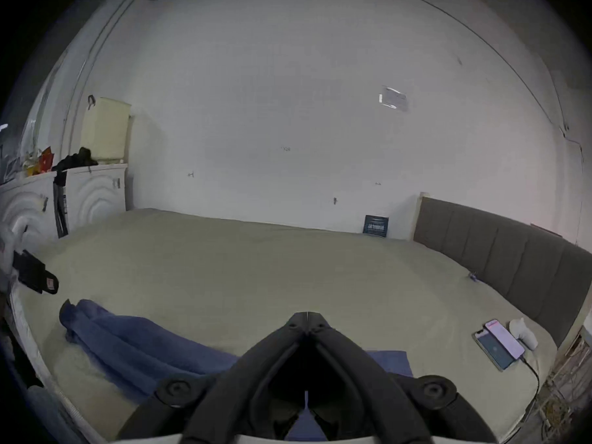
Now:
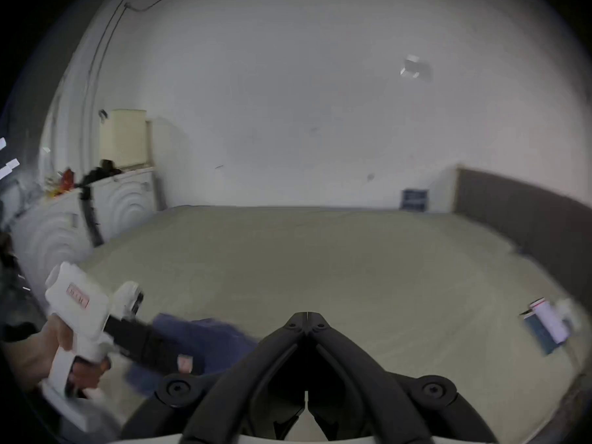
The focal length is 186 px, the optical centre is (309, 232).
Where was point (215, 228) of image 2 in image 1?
[180, 235]
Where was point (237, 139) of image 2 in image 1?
[212, 148]
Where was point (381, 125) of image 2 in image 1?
[352, 153]
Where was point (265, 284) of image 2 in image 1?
[225, 294]
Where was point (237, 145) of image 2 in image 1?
[212, 155]
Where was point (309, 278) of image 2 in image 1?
[267, 292]
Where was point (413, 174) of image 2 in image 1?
[376, 201]
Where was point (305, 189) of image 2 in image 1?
[272, 207]
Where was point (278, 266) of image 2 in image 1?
[239, 278]
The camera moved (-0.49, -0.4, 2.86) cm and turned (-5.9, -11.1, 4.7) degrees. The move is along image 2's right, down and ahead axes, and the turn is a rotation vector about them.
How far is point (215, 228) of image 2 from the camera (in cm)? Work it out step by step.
Match in image 1: (180, 235)
Lens distortion: too large to triangulate
Estimated depth ≈ 77.8 cm
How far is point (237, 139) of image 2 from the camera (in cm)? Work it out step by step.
Match in image 1: (212, 148)
Lens distortion: too large to triangulate
Estimated depth ≈ 103.1 cm
